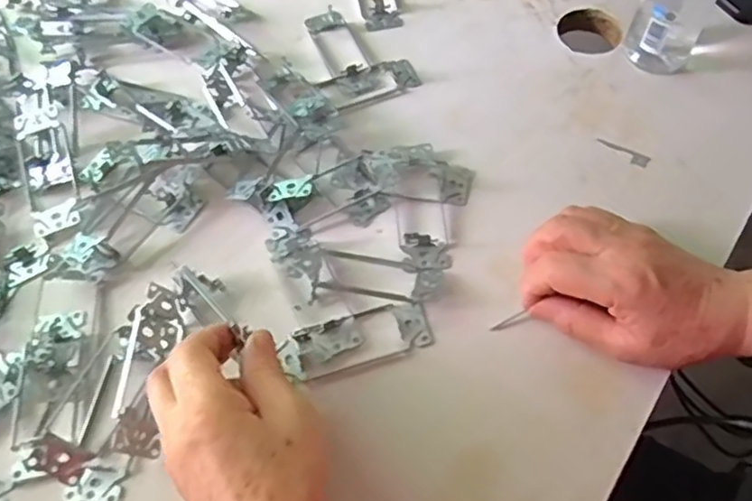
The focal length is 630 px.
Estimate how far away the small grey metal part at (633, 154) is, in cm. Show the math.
Edges: (596, 140), (649, 162)
Actual span ≈ 4.6 cm
Apparent span = √((649 − 596)² + (162 − 140)²) = 57 px
Distance = focal length × actual span / apparent span = 630 × 4.6 / 57 = 50.8 cm
